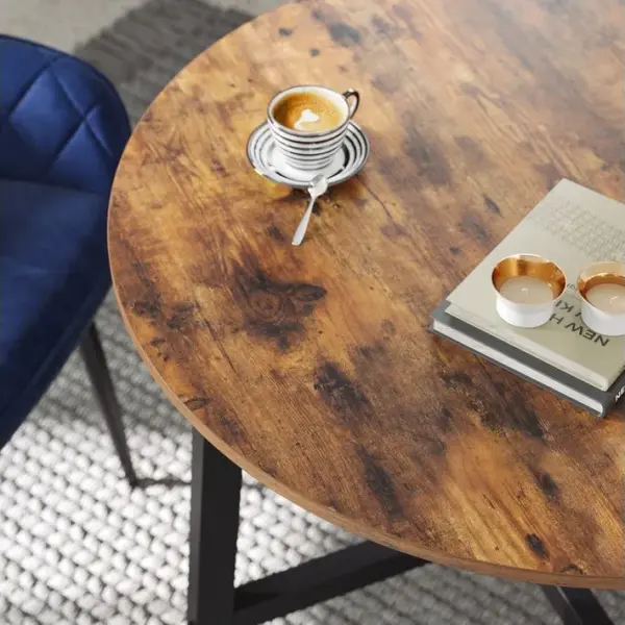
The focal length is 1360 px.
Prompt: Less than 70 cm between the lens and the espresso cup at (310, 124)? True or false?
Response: false

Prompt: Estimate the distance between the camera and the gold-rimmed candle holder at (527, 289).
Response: From the lens, the gold-rimmed candle holder at (527, 289) is about 139 cm away.

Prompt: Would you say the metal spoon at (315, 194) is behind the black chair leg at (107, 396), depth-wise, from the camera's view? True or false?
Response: false

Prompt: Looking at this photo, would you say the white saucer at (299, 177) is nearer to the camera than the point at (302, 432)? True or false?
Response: false

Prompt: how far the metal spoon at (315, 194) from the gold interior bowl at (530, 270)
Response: Going straight from the metal spoon at (315, 194) to the gold interior bowl at (530, 270) covers 28 cm.

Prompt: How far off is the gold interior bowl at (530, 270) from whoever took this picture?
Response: Relative to the camera, the gold interior bowl at (530, 270) sits at a depth of 141 cm.

